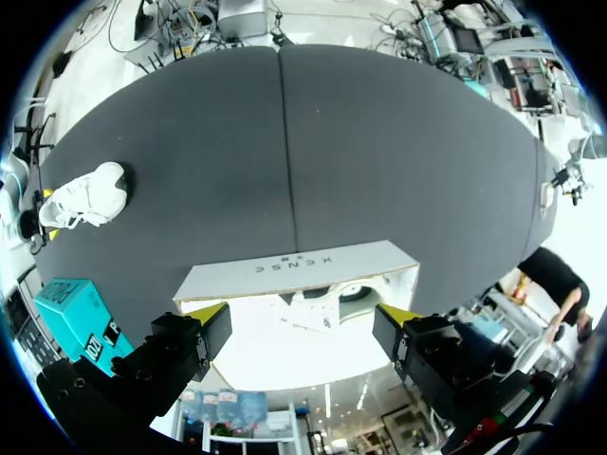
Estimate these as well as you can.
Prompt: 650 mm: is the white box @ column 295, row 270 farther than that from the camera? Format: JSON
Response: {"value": false}

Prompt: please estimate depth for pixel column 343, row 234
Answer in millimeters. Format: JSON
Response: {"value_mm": 349}

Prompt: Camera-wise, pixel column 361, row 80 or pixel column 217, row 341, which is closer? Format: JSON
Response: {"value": "pixel column 217, row 341"}

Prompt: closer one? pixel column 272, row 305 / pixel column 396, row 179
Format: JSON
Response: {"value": "pixel column 272, row 305"}

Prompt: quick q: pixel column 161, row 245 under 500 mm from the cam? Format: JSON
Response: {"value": true}

